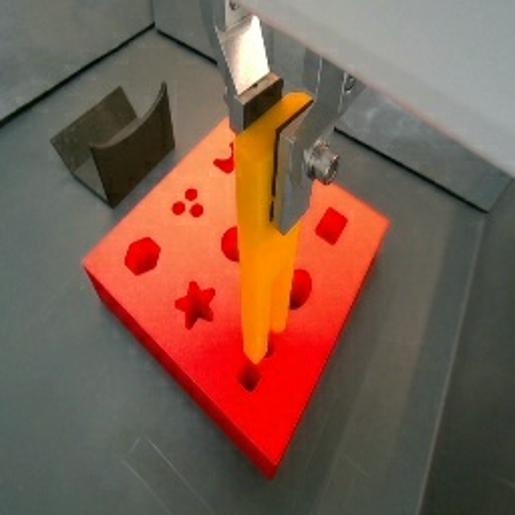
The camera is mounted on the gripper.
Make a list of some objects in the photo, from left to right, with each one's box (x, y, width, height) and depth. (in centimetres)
1. dark grey curved bracket: [52, 82, 123, 125], 36.8 cm
2. red shape sorting board: [84, 121, 304, 356], 30.2 cm

